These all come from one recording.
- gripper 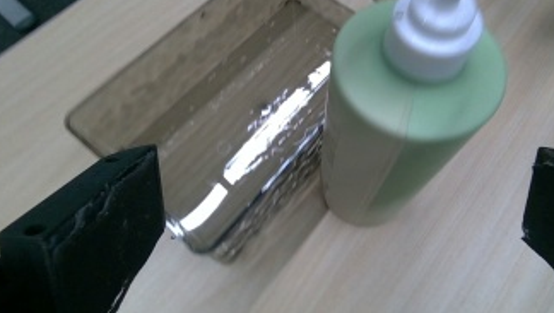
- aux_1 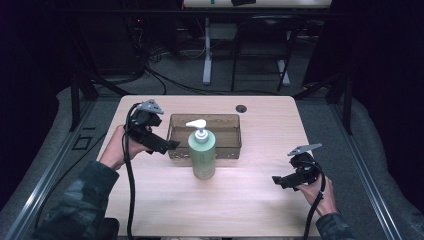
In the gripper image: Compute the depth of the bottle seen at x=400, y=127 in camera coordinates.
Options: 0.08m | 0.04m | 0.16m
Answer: 0.16m
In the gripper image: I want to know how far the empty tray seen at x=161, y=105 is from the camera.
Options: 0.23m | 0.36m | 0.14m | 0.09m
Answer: 0.36m
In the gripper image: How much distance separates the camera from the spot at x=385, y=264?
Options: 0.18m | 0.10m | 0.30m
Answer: 0.30m
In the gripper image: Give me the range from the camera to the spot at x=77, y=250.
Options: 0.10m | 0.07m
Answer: 0.07m
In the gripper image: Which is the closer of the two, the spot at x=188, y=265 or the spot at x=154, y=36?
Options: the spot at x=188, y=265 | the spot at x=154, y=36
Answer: the spot at x=188, y=265
